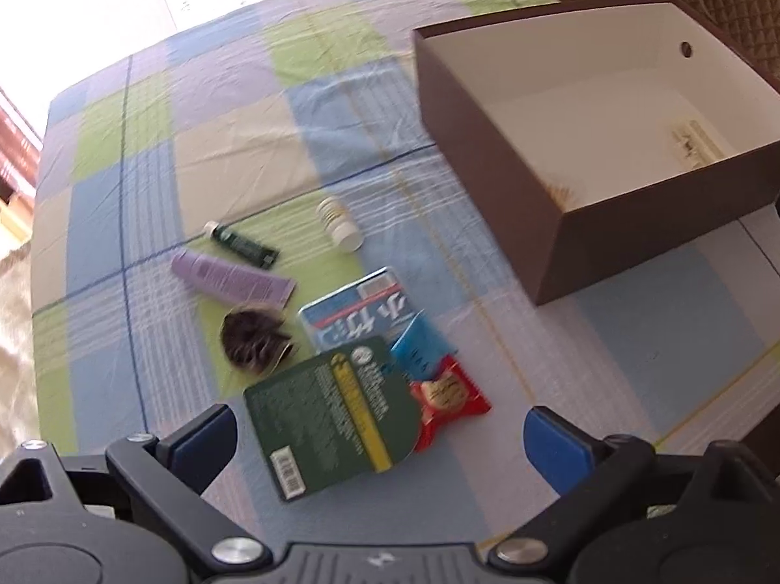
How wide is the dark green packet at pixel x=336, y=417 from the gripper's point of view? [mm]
110 millimetres
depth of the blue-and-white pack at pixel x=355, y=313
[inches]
14.2 inches
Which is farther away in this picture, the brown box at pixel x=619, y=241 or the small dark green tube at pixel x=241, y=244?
The small dark green tube
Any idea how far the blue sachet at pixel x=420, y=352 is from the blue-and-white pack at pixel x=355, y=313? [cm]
5.6 centimetres
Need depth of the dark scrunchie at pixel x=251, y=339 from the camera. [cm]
36.1 centimetres
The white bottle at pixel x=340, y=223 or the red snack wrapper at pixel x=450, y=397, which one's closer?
The red snack wrapper
